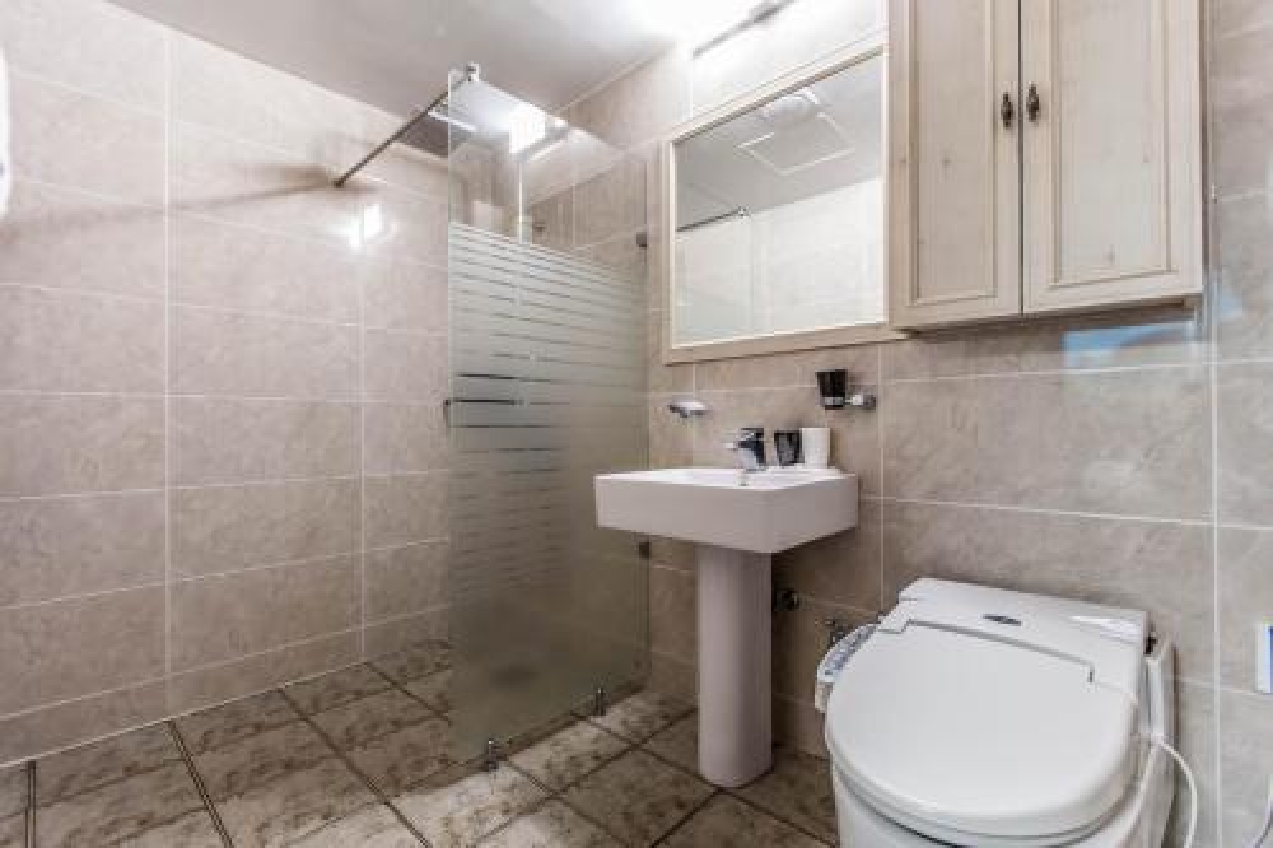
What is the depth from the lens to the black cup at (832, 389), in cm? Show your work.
Opposite edges: (832, 368), (832, 409)
Actual span parallel to the image plane ≈ 11.4 cm
Apparent span = 409 - 368 = 41 px
Focal length ≈ 570 px
Depth = focal length * actual span / apparent span = 570 * 11.4 / 41 = 158.5 cm
